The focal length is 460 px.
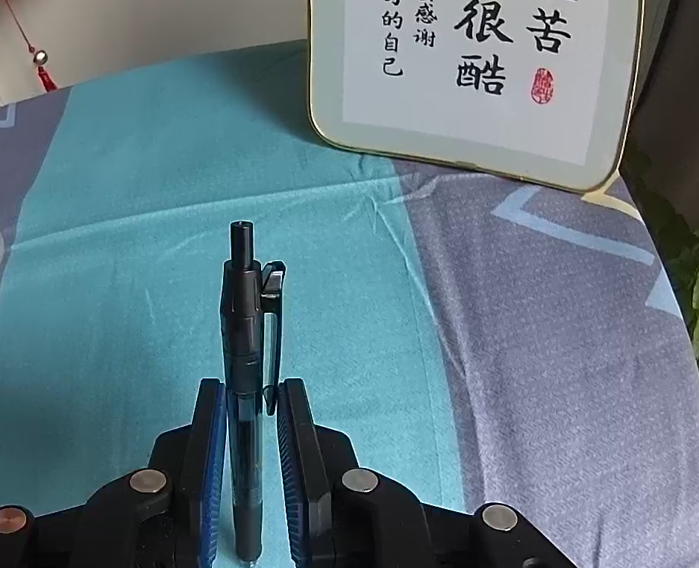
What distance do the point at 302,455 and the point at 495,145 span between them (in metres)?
0.223

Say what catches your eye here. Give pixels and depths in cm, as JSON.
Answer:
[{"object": "black pen", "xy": [246, 362], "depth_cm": 11.8}, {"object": "cloth-covered table", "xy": [553, 362], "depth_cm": 20.7}]

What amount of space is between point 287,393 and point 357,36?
0.682ft

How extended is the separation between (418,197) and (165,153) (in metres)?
0.169

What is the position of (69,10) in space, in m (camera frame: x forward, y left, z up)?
(0.443, 0.349, 0.367)

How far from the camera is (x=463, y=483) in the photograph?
0.590 feet

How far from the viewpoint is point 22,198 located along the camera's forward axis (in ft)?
0.880

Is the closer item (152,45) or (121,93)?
(121,93)

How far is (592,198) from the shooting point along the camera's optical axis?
0.845 ft

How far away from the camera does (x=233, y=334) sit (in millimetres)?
119

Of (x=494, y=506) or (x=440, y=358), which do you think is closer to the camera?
(x=494, y=506)

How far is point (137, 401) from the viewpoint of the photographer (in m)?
0.197

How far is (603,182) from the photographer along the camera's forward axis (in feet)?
0.819

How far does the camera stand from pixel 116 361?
0.680 ft

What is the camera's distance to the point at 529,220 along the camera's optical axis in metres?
0.248

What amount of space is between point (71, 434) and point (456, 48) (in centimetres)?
28.7

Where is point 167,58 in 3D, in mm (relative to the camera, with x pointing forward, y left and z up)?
(544, 238, 314)

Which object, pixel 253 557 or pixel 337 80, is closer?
pixel 253 557
